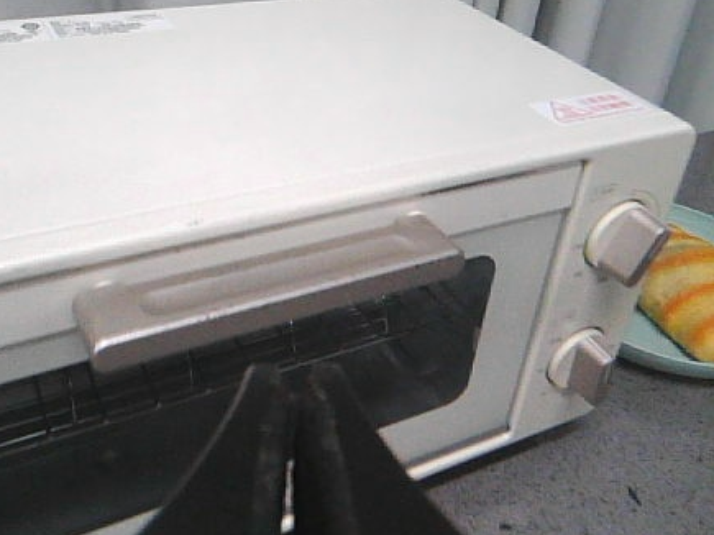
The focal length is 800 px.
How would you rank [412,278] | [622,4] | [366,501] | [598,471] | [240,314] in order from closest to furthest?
[366,501], [240,314], [412,278], [598,471], [622,4]

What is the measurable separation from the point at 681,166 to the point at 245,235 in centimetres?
21.8

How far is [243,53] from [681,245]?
0.359m

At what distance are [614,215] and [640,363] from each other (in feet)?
0.646

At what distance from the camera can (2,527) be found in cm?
30.0

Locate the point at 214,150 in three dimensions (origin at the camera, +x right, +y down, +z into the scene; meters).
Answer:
(-0.055, -0.045, 0.302)

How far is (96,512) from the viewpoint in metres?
0.322

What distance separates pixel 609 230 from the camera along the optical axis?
376 millimetres

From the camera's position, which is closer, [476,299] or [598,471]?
[476,299]

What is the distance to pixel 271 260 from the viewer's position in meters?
0.278

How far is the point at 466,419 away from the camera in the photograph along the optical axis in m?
0.418

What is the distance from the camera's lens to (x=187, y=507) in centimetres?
7.5

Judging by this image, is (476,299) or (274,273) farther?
(476,299)

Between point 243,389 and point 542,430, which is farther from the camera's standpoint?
point 542,430

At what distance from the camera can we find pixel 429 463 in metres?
0.414

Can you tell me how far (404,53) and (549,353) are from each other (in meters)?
0.167

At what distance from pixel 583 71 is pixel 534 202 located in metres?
0.100

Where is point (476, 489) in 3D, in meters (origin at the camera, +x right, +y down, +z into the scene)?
(0.063, 0.118, 0.453)

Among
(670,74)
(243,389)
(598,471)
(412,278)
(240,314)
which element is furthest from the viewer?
(670,74)

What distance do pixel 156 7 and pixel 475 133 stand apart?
0.273 metres

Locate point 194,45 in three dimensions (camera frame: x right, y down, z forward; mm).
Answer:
(-81, -110, 388)

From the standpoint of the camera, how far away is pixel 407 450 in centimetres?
40.7

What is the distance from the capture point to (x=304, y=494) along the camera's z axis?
99mm
